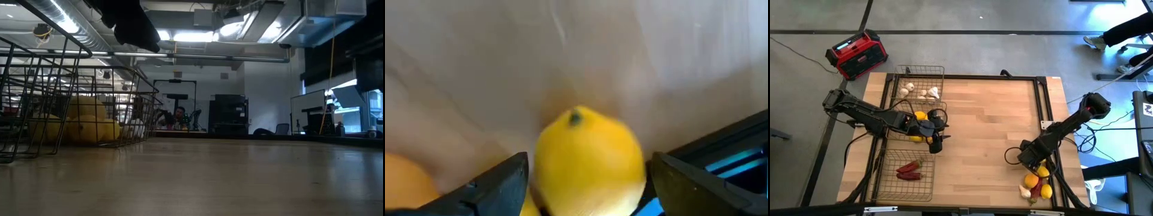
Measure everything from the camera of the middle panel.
What's the distance between the gripper's fingertips and the dark frame rail near [739, 144]? Tell me briefly.
I estimate 8.5 cm.
